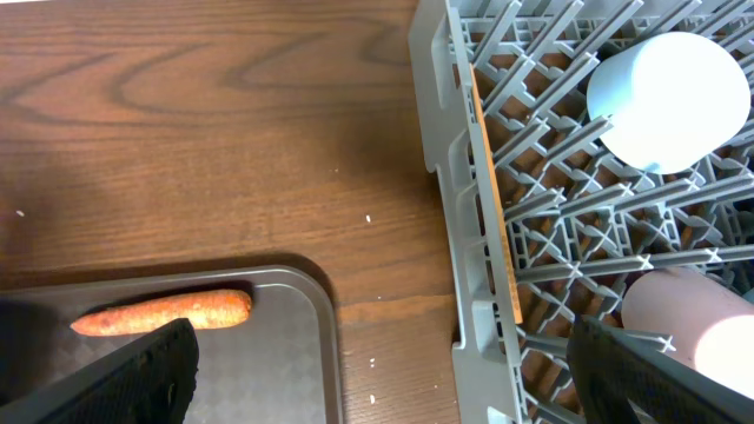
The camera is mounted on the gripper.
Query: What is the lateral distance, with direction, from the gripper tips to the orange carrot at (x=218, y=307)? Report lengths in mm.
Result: Around 117 mm left.
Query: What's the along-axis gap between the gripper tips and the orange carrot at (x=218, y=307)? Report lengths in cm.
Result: The orange carrot at (x=218, y=307): 15.7 cm.
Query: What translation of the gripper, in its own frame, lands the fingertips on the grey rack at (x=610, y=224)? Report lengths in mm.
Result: Go 212 mm right, 83 mm down and 236 mm forward.
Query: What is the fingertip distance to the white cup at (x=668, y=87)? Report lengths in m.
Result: Looks like 0.322 m.
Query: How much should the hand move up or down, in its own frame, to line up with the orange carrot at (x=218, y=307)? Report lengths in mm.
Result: The gripper should go 115 mm down.
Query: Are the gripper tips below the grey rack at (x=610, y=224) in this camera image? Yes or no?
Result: Yes.
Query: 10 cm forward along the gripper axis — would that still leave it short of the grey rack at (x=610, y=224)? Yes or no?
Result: Yes
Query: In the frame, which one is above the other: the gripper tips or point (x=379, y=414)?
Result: The gripper tips appear above point (x=379, y=414) in the frame.
